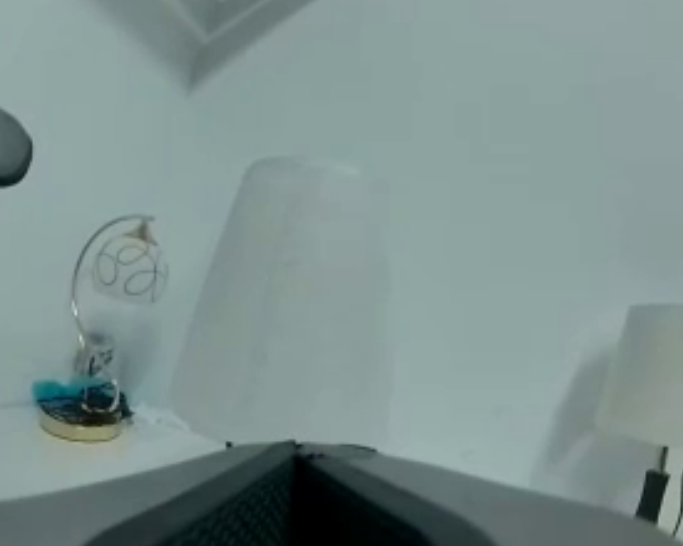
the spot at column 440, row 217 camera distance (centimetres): 65.6
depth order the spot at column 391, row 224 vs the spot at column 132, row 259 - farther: spot at column 391, row 224
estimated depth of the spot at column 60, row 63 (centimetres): 54.8
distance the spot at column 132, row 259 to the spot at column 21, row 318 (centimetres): 28.3
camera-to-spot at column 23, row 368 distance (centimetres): 56.6
